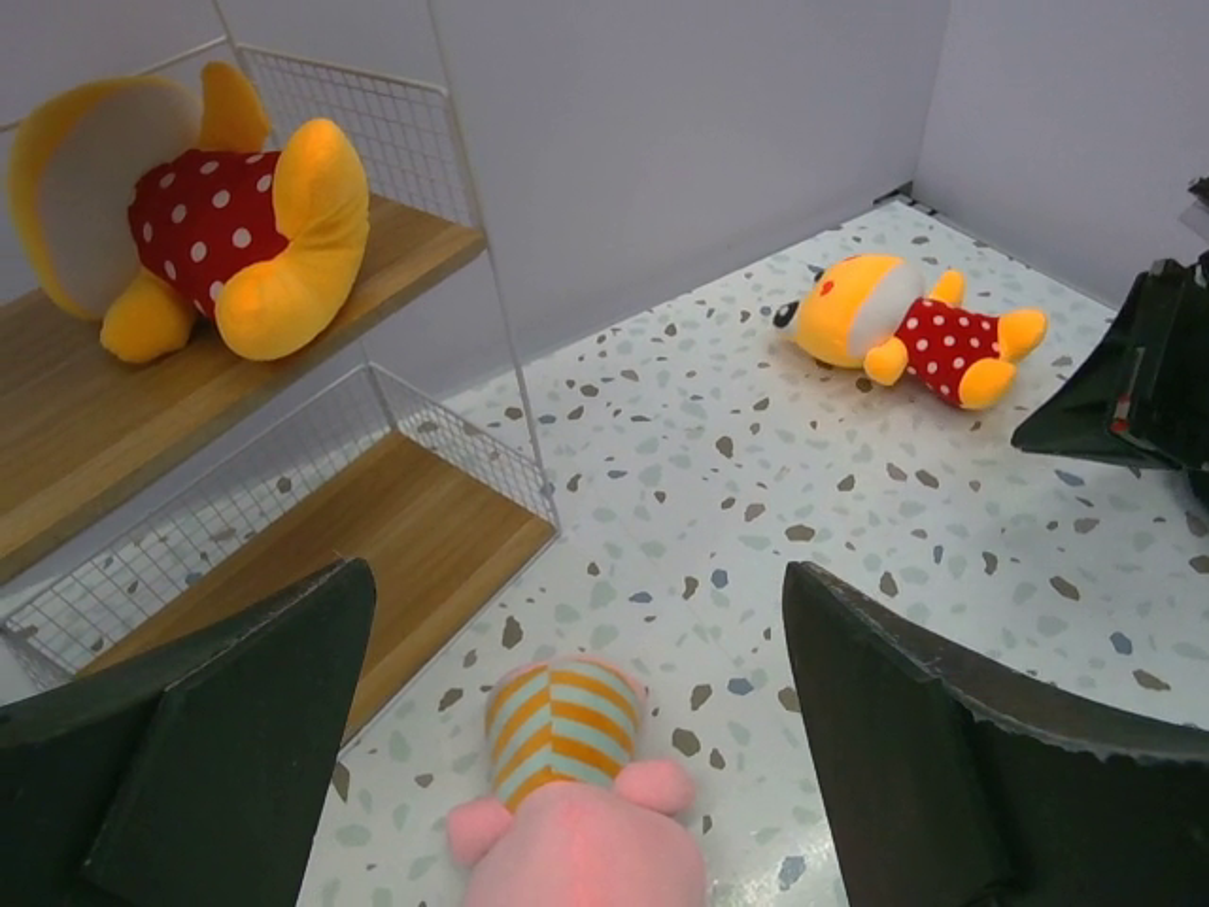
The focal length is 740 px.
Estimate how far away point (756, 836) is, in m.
0.40
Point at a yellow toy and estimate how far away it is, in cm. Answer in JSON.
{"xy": [157, 218], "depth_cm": 30.7}
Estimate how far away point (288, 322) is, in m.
0.30
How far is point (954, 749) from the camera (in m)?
0.08
